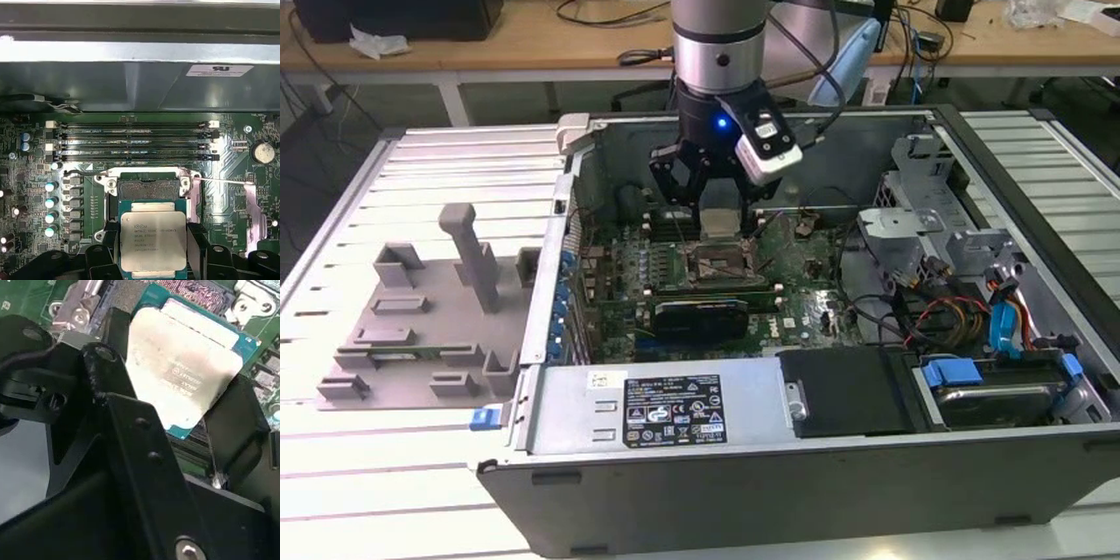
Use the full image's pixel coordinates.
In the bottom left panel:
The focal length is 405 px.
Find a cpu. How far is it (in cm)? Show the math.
Position in the image: (180, 373)
Edges: (131, 322), (221, 393)
Span in pixels = √((221 − 131)² + (393 − 322)²) = 115 px
Real span ≈ 4.4 cm
Distance = focal length × real span ÷ span in pixels = 405 × 4.4 ÷ 115 = 15.5 cm
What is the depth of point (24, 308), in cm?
21.7
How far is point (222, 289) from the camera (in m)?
0.20
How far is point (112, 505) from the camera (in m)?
0.08
